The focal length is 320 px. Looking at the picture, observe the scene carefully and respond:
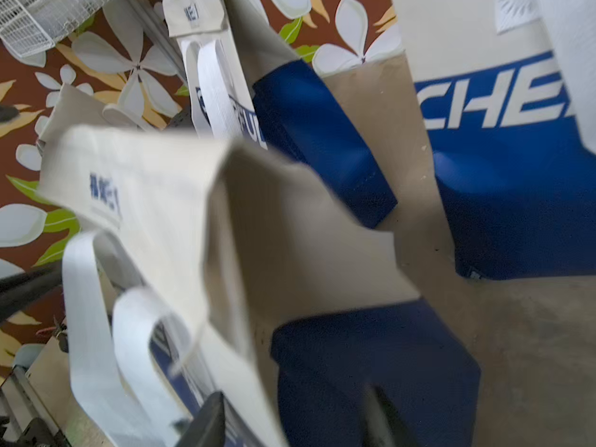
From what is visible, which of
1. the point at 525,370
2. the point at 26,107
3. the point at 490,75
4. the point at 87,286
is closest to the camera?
the point at 87,286

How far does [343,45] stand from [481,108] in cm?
54.8

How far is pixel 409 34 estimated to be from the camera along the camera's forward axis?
17.0 cm

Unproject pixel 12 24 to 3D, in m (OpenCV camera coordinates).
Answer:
(-0.477, -0.309, 0.526)

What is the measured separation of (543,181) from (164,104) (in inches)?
34.08

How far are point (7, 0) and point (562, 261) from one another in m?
0.79

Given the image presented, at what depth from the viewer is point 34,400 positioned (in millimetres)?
521

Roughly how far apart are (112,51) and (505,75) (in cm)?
84.0

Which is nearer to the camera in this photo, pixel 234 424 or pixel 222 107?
pixel 234 424

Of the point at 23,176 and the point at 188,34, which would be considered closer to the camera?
the point at 188,34

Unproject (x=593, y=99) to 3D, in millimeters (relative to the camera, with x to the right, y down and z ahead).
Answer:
(125, -49, 137)

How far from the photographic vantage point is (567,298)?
0.795ft

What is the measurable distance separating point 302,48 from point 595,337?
66.1 centimetres

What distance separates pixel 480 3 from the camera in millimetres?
146

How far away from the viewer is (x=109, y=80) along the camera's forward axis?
28.74 inches

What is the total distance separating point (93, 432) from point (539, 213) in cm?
53.4

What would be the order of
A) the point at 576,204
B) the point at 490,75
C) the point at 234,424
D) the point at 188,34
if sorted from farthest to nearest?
the point at 188,34, the point at 576,204, the point at 490,75, the point at 234,424

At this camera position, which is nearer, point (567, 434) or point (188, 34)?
point (567, 434)

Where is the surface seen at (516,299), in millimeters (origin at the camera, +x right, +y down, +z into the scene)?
(175, 57, 258)

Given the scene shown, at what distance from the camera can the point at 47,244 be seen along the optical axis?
648 millimetres

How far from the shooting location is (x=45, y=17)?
50.2 cm

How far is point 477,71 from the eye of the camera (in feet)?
0.54

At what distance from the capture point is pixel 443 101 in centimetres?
18.4
